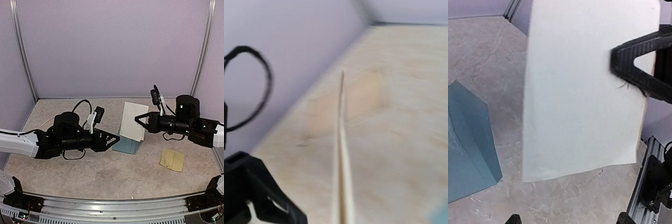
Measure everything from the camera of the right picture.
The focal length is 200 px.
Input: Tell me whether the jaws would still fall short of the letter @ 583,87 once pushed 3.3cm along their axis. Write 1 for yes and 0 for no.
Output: 1
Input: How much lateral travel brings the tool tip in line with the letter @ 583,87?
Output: Right: 0.8cm
